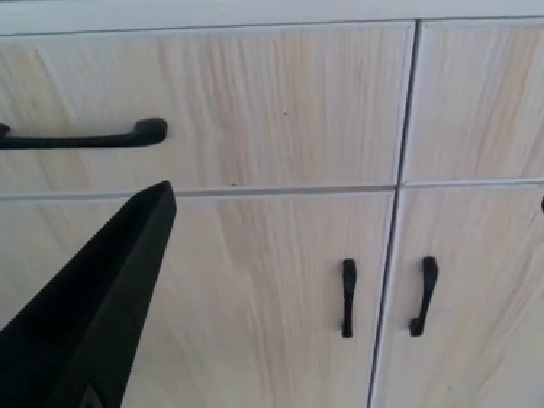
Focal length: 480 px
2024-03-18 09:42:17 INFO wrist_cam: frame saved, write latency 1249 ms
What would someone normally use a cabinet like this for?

It is normally used for storing household items out of sight.

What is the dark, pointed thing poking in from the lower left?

A gripper finger

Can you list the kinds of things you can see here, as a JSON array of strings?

["drawers", "cabinet doors", "handles", "gripper finger"]

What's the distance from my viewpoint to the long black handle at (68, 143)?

approx. 326 millimetres

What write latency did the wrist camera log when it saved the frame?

The logged write latency was 1249 ms.

